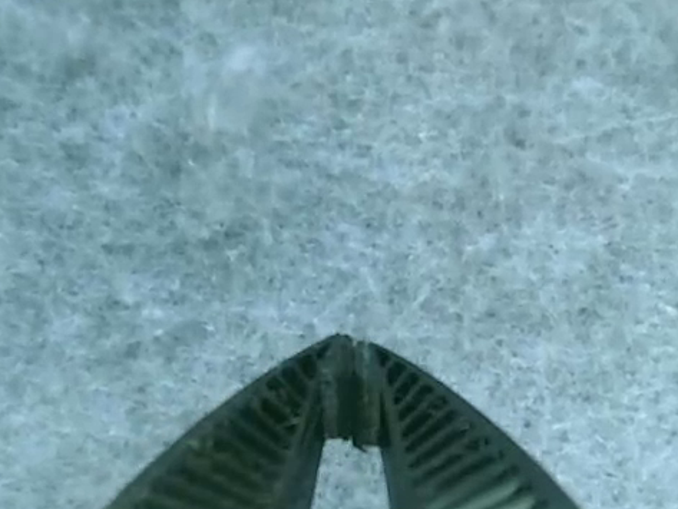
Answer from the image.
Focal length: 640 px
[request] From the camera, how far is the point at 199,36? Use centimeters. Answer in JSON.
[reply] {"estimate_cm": 12.8}
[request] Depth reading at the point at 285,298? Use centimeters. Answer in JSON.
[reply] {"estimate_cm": 13.5}
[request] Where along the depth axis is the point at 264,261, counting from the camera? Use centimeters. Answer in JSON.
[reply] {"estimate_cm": 13.4}
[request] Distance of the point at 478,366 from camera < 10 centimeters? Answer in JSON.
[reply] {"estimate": false}
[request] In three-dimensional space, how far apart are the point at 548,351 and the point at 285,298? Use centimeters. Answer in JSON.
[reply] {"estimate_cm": 5.7}
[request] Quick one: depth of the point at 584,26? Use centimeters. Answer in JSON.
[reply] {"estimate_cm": 12.8}
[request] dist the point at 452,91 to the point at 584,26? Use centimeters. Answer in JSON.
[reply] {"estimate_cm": 3.0}
